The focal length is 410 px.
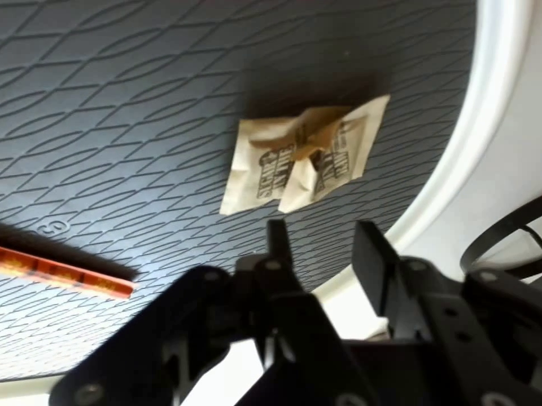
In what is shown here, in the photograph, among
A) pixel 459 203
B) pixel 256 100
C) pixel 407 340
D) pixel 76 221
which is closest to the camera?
pixel 407 340

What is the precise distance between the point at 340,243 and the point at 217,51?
17.7cm

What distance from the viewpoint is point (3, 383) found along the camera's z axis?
32.5cm

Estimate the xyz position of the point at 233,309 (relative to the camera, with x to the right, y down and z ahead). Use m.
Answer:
(-0.011, 0.030, 0.116)

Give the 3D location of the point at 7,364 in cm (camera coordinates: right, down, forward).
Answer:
(-20.0, 12.3, 30.2)

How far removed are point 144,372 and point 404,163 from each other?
179mm

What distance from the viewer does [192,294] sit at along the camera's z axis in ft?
0.355

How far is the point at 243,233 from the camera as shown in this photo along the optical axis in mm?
239

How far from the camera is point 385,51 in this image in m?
0.158

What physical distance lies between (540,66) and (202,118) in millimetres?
162

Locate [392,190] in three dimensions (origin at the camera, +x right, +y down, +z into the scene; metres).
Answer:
(0.070, -0.007, 0.243)

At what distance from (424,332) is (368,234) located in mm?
61

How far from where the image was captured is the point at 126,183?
0.586 ft

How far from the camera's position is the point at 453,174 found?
0.227m

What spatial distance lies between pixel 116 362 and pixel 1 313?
0.208 m

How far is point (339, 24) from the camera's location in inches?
5.62

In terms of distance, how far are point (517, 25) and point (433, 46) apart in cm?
2.9

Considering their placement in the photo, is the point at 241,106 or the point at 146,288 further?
the point at 146,288

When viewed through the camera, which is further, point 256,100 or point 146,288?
point 146,288

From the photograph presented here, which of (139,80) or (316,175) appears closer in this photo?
(139,80)

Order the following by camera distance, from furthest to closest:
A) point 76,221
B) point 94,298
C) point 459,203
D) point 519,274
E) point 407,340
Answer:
point 519,274, point 459,203, point 94,298, point 76,221, point 407,340

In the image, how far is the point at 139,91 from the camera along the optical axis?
0.469 ft

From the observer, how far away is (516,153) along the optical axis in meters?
0.267
